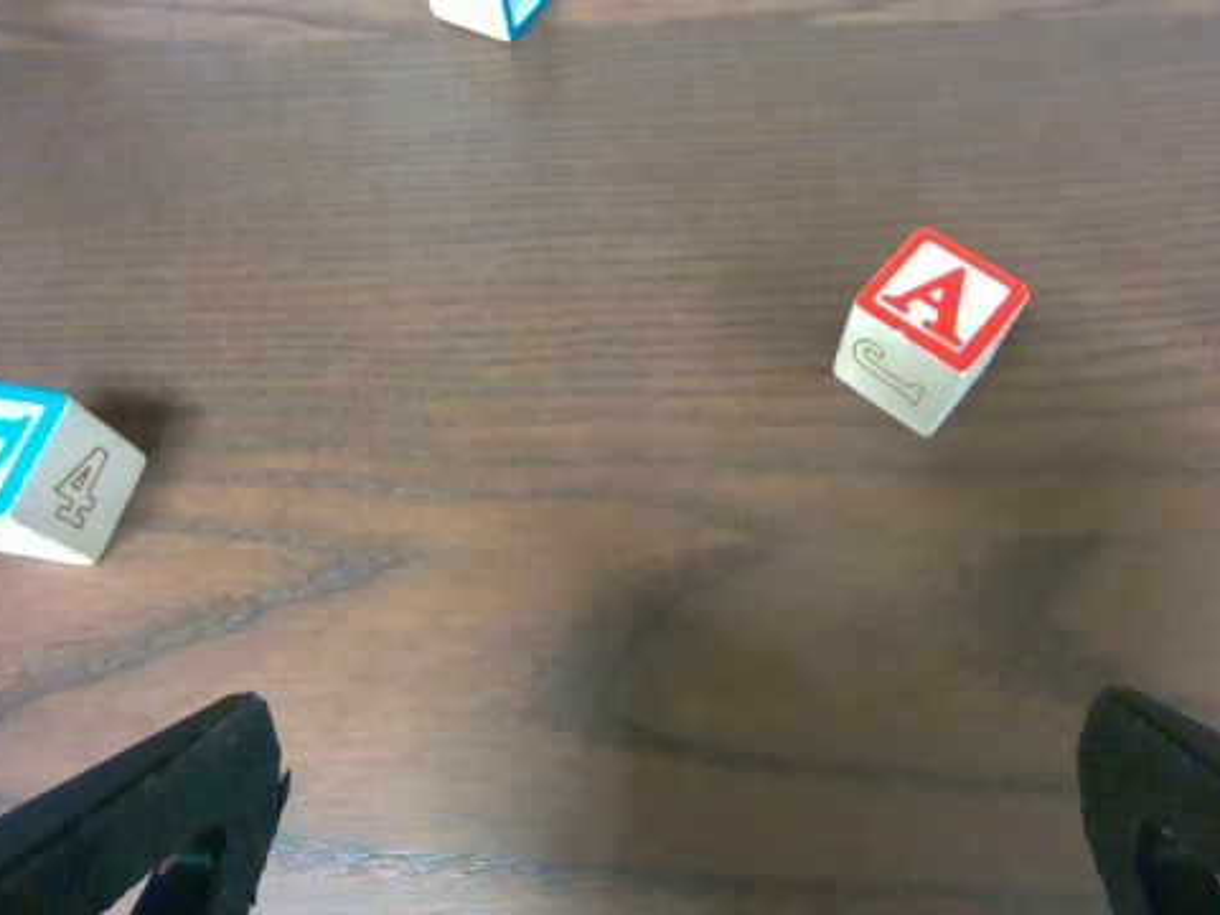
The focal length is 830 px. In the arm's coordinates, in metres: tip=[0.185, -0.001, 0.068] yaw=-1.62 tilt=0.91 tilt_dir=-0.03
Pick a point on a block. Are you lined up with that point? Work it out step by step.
Block: pixel (16, 471)
Where the gripper would land if lowered straight down: (674, 811)
Gap right in the picture ~ -0.136 m
Gap up in the picture ~ 0.060 m
Picture right, in the arm's axes = (cos(yaw), sin(yaw)) = (cos(-1.62), sin(-1.62)) = (-0.049, -0.999)
Picture up, in the arm's axes = (-sin(yaw), cos(yaw)) = (0.999, -0.049)
Move = gap right * picture right + gap up * picture up = -0.136 * (-0.049, -0.999) + 0.060 * (0.999, -0.049) = (0.067, 0.133) m
Goal = tip + move = (0.185, -0.001) + (0.067, 0.133) = (0.252, 0.132) m
Length of the move = sqrt(0.067**2 + 0.133**2) = 0.149 m
Lined up (within 0.02 m)? 0.149 >= 0.02, so no
